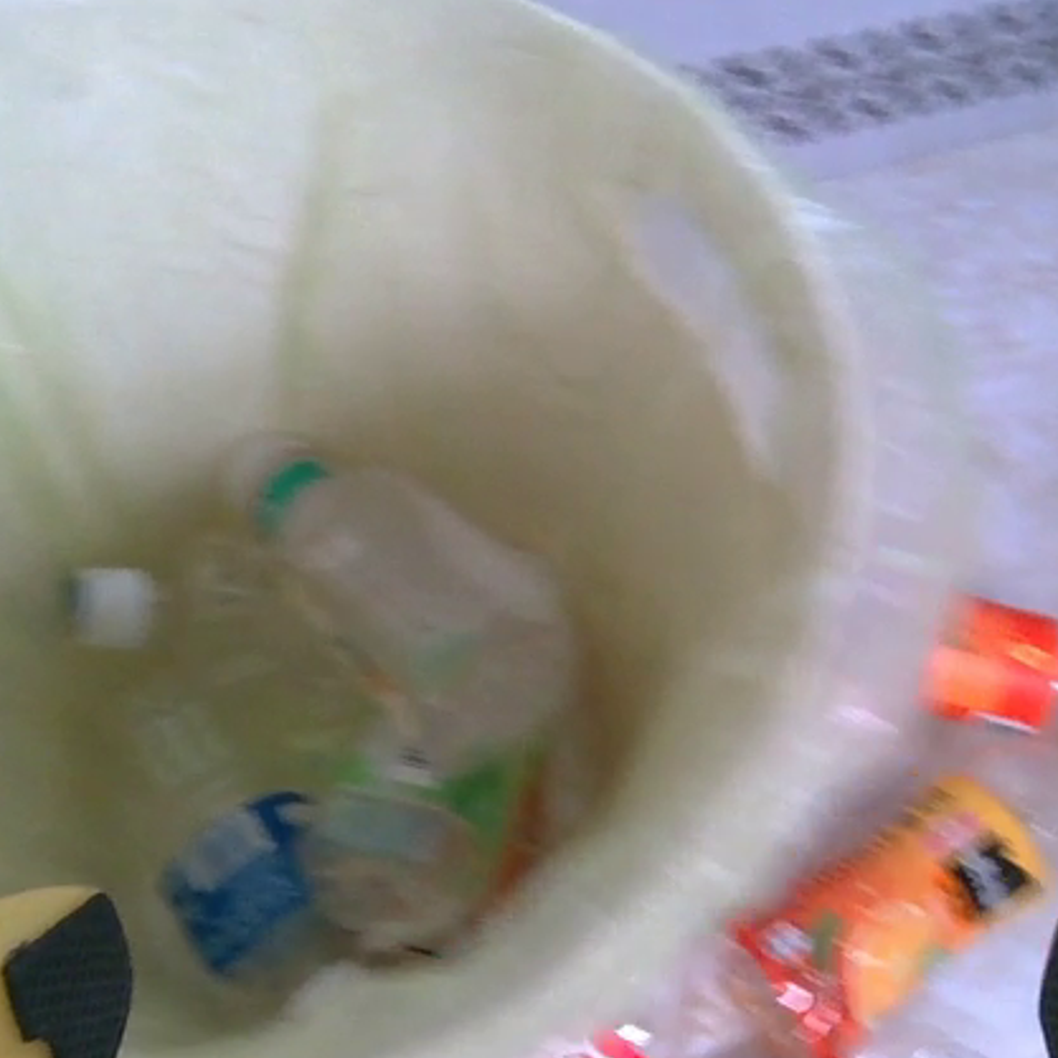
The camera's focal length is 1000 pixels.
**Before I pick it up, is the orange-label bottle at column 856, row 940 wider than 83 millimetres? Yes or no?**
no

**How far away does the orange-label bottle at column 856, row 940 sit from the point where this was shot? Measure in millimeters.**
approx. 375 millimetres

